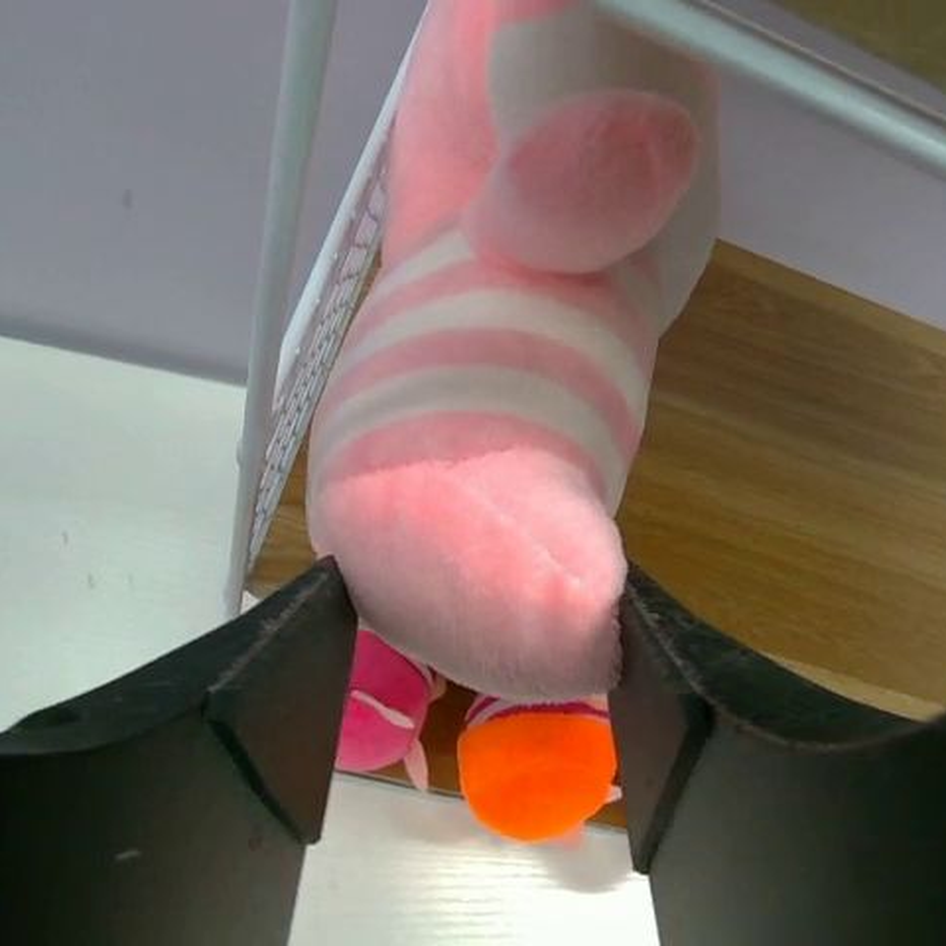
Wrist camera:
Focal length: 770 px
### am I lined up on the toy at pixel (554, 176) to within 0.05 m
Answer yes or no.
No.

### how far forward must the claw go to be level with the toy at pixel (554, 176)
I'd say 3.9 cm.

